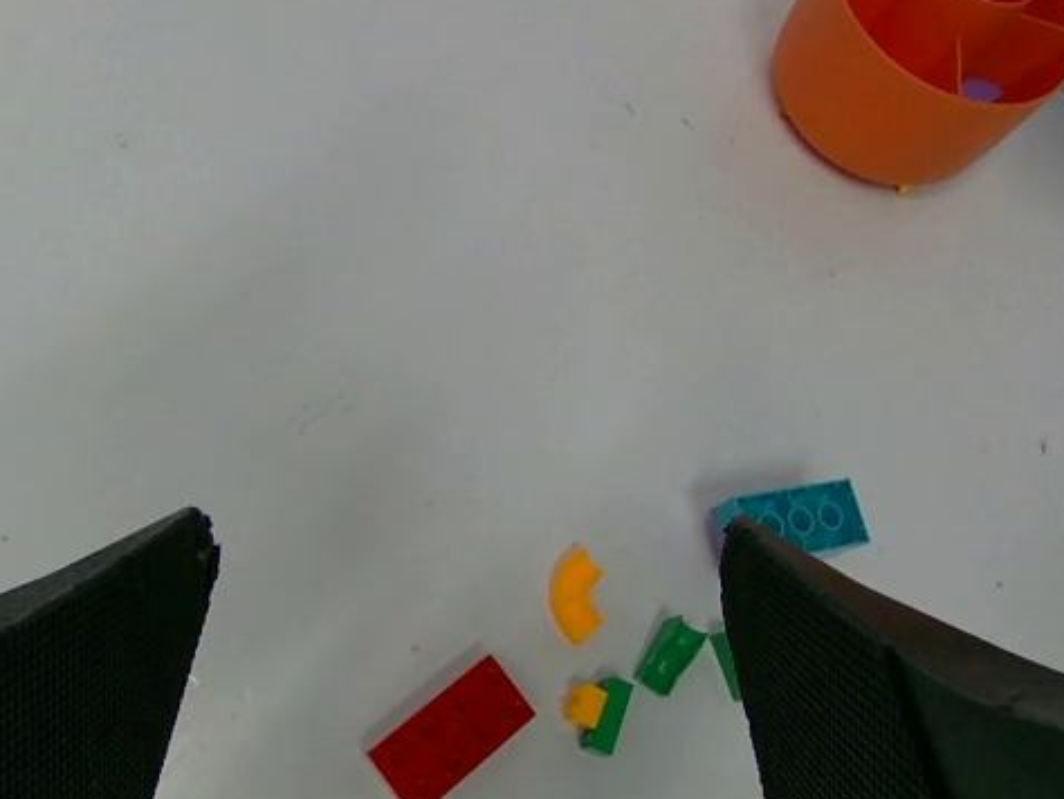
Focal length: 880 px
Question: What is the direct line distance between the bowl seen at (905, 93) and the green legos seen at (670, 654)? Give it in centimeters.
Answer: They're about 31.5cm apart.

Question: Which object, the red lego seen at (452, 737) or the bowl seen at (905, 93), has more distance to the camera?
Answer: The bowl is deeper.

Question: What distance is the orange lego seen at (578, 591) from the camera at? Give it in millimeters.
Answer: Maybe 397mm.

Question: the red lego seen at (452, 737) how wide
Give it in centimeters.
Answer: Something like 3.1cm.

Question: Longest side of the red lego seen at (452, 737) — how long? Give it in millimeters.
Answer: I'd put the red lego seen at (452, 737) at 62mm.

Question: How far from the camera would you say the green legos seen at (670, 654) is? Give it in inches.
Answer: Estimated at 15.4in.

